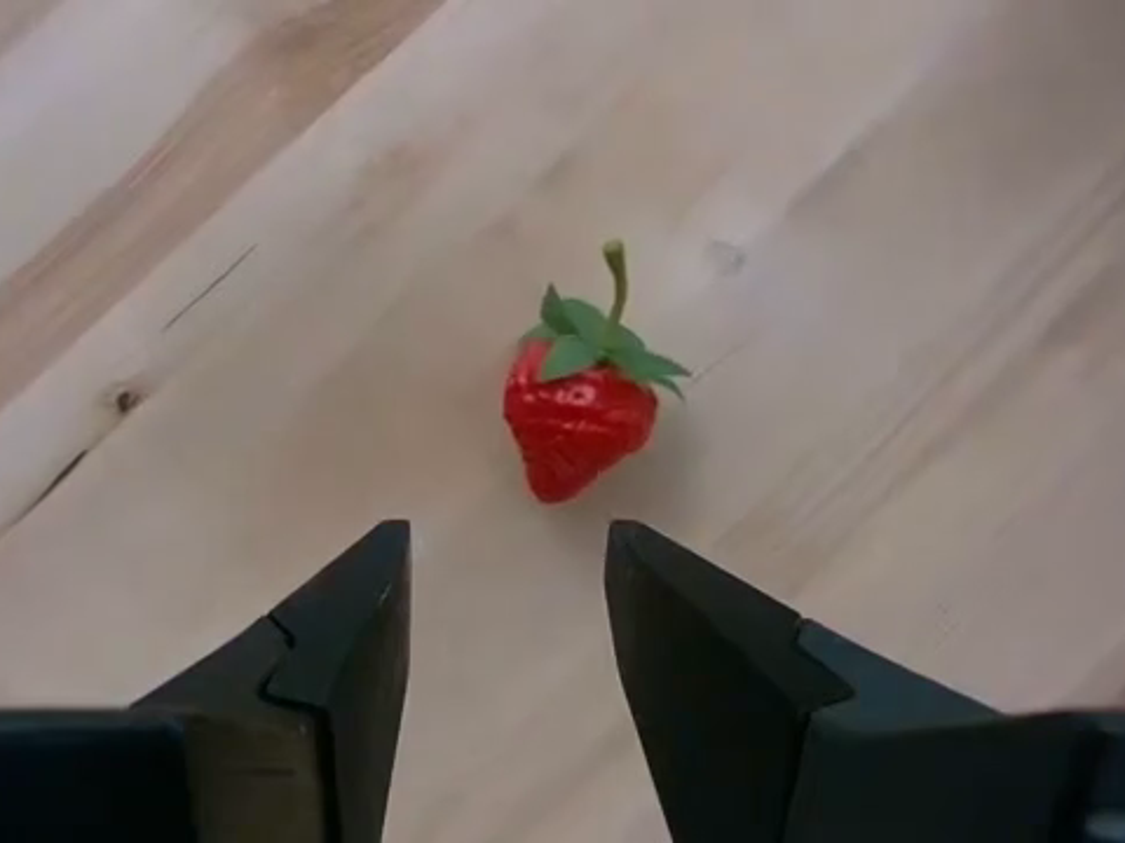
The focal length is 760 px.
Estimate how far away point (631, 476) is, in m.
0.176
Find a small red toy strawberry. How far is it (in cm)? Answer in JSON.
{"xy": [582, 410], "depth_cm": 14.9}
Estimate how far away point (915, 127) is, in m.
0.178
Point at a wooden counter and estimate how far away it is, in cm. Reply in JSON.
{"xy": [50, 279], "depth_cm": 16.8}
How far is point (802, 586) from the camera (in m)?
0.178
